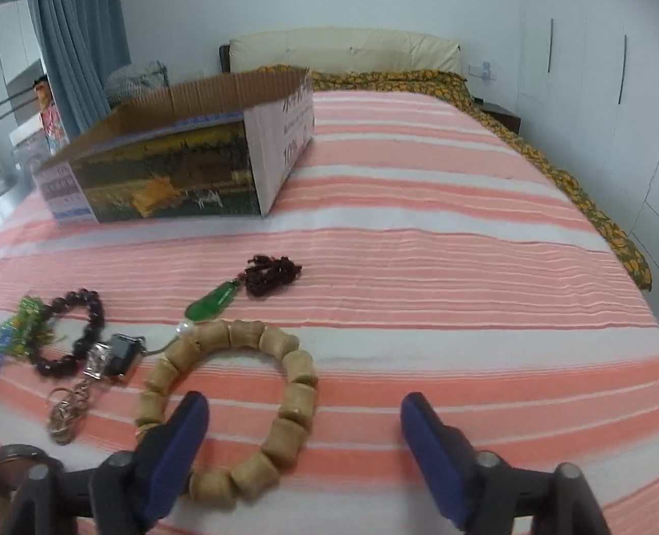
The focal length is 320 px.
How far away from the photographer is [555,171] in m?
1.036

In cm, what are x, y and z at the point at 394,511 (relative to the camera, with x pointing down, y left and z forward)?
(9.1, -2.7, 9.0)

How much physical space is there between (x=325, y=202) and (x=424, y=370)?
0.158 m

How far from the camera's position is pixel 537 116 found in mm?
1892

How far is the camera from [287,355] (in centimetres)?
13.8

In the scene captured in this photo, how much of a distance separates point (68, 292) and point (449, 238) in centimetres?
28.6

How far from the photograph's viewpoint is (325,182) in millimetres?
278

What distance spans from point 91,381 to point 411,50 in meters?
2.481

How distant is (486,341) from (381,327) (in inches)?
2.29

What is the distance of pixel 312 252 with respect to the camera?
0.204m

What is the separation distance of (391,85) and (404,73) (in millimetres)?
217

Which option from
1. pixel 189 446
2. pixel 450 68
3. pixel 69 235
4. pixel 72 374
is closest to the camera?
pixel 189 446

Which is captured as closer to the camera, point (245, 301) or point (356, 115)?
point (245, 301)

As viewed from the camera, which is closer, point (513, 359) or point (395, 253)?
point (513, 359)

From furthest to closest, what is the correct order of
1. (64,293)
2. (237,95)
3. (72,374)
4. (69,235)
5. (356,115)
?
(356,115), (237,95), (69,235), (64,293), (72,374)

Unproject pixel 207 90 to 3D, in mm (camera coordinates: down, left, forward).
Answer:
(-240, 152, 344)

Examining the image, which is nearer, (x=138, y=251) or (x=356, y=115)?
(x=138, y=251)

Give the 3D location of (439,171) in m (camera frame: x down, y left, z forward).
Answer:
(-0.099, -0.111, 0.295)

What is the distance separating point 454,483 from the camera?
0.204 feet

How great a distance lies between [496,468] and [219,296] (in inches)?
6.24

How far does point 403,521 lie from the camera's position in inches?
3.41

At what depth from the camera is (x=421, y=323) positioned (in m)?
0.158

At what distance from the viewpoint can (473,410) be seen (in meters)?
0.121
